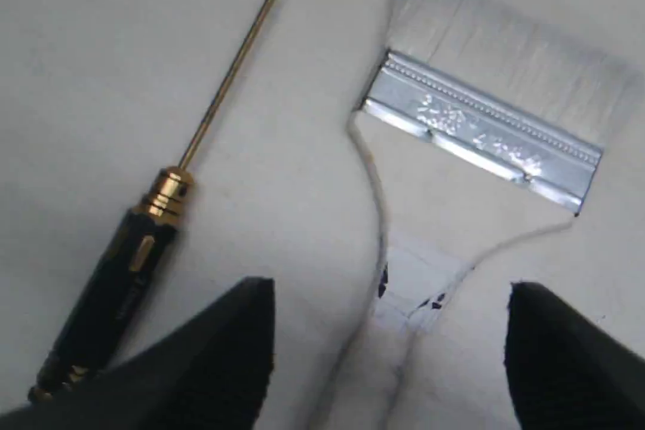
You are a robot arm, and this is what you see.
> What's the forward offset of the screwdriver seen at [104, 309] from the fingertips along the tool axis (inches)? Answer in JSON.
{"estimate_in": 1.8}
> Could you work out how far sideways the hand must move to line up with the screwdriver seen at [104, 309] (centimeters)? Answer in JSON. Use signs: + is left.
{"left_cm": 9.2}
